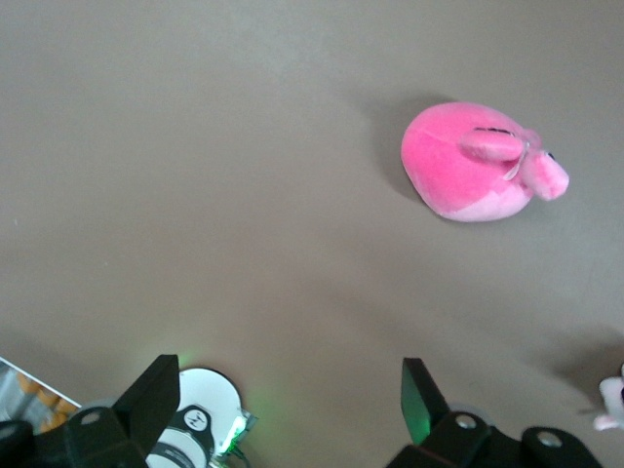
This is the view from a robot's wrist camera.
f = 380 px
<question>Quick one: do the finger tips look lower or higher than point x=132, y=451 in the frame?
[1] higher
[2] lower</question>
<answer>[1] higher</answer>
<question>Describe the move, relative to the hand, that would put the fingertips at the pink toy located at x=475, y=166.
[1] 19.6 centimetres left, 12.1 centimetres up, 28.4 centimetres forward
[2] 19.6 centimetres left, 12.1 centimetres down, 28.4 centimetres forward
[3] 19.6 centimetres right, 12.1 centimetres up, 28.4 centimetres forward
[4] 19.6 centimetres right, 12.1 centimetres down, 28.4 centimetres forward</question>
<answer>[3] 19.6 centimetres right, 12.1 centimetres up, 28.4 centimetres forward</answer>
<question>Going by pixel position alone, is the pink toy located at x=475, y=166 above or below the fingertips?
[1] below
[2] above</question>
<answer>[2] above</answer>
